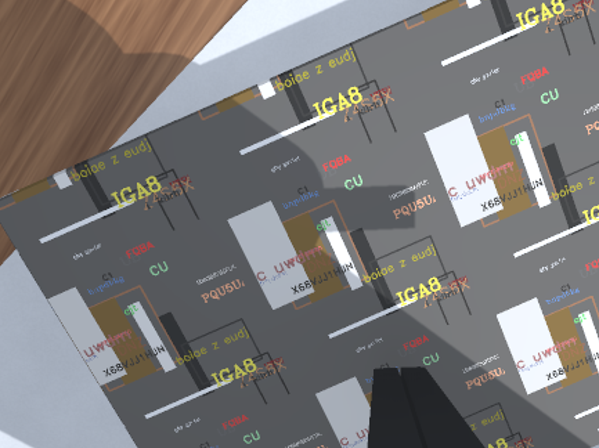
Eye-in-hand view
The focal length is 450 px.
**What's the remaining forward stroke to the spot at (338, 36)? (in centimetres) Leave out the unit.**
2.8

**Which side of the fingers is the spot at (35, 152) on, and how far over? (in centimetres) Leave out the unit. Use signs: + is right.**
-11.3

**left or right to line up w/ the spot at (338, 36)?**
left

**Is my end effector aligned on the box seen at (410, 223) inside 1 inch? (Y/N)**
N

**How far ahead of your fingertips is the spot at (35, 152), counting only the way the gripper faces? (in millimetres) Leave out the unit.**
27

